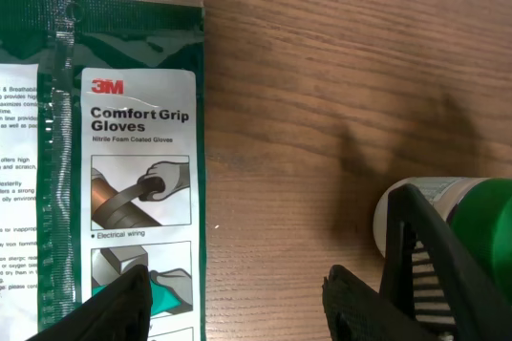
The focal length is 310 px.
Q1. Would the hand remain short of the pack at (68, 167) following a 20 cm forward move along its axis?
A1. Nope

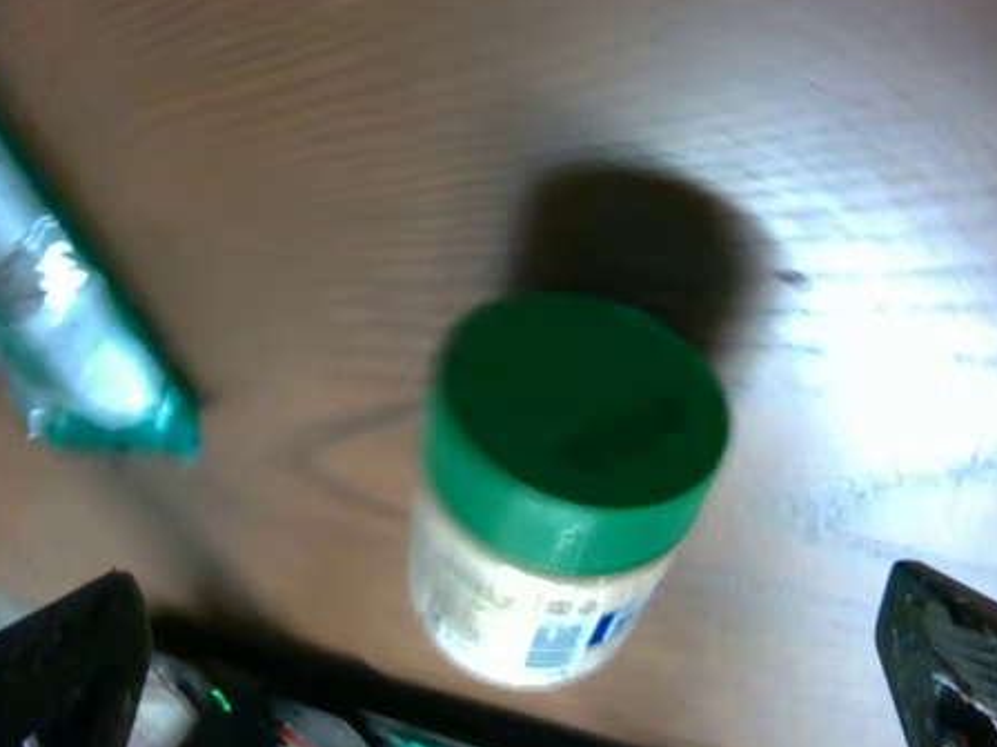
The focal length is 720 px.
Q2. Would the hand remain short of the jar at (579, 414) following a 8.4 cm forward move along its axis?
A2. Nope

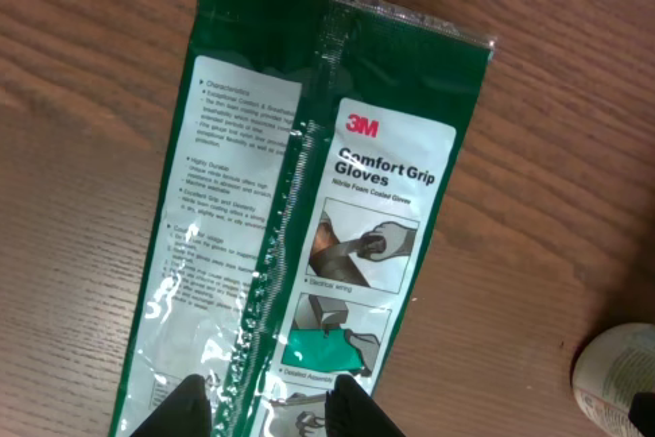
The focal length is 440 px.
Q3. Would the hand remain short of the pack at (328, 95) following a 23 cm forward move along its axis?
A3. Nope

